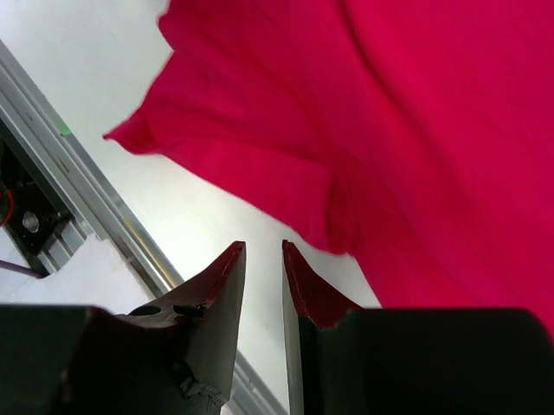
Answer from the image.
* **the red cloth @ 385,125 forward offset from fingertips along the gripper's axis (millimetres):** 71
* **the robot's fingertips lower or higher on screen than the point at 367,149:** lower
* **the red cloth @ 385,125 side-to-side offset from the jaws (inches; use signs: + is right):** +2.5
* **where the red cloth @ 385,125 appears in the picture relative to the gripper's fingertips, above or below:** above
